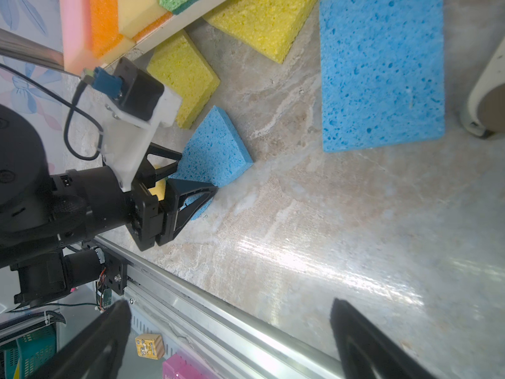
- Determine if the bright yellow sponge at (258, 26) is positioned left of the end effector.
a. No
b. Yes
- a.
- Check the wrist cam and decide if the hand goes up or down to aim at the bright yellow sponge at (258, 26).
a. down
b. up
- b.
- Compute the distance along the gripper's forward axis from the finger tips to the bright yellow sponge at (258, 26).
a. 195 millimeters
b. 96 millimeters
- a.
